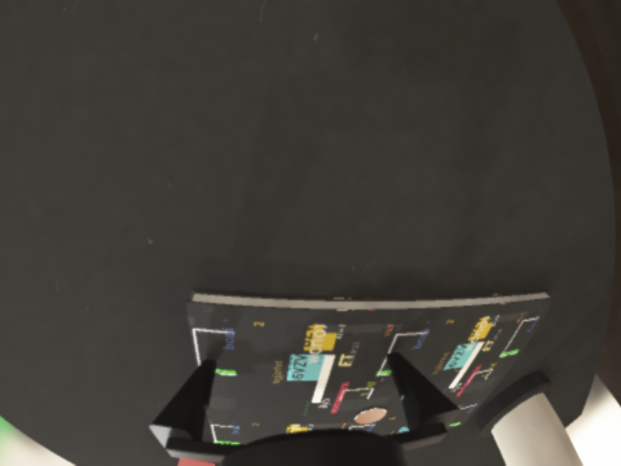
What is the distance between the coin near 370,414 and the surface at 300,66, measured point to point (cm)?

Around 19.4 centimeters.

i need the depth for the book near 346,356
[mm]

134 millimeters or so.

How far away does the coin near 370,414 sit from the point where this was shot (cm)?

16.2 centimeters, roughly.

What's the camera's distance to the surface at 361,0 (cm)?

That's 7.8 centimeters.

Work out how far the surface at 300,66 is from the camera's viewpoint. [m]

Close to 0.086 meters.

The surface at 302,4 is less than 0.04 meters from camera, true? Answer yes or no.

No.

